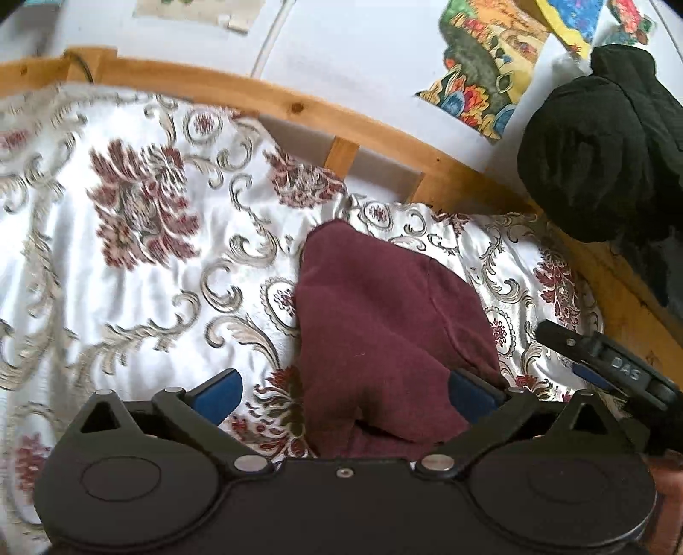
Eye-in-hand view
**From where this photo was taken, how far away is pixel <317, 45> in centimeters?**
Approximately 46.3 cm

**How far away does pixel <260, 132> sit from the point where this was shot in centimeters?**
Approximately 47.6 cm

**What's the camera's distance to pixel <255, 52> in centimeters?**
Approximately 44.7 cm

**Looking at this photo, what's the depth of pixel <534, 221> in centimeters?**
Approximately 56.3 cm

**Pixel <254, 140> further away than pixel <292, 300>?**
Yes

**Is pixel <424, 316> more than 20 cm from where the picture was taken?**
Yes

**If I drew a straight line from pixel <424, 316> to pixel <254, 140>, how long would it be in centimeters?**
Approximately 38.5 cm

